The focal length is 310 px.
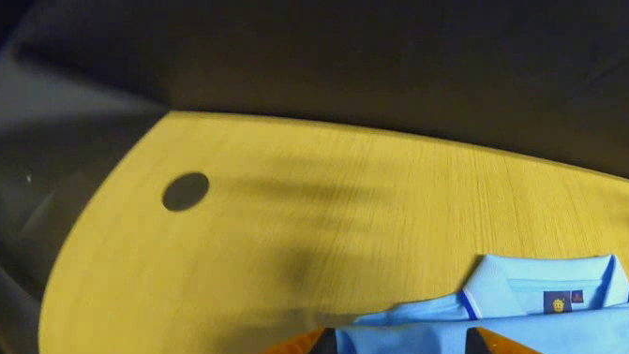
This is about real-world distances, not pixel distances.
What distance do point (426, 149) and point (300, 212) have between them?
0.156m

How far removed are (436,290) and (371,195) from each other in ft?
0.376

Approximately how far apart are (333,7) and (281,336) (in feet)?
0.863

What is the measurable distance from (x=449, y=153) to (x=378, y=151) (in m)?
0.078

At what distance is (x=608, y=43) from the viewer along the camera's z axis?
0.119 m

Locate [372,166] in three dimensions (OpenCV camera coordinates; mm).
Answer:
(58, -12, 301)

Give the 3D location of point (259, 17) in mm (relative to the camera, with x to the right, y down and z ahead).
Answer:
(-55, -138, 203)

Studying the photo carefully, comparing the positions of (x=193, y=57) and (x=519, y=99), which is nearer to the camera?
(x=519, y=99)

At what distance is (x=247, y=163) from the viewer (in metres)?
0.326

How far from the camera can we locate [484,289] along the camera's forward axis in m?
0.179

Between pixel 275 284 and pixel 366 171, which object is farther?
pixel 366 171

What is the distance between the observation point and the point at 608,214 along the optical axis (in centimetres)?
21.1

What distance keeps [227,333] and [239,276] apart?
0.054 meters

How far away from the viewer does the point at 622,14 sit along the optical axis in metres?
0.092

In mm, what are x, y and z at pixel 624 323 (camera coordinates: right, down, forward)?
(233, 134, 113)

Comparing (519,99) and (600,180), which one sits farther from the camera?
(600,180)

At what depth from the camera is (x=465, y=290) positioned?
183 millimetres

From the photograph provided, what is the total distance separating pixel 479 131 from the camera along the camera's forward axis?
0.872ft

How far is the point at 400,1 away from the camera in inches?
6.54

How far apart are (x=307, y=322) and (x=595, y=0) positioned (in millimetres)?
328

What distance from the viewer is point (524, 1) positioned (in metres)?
0.130
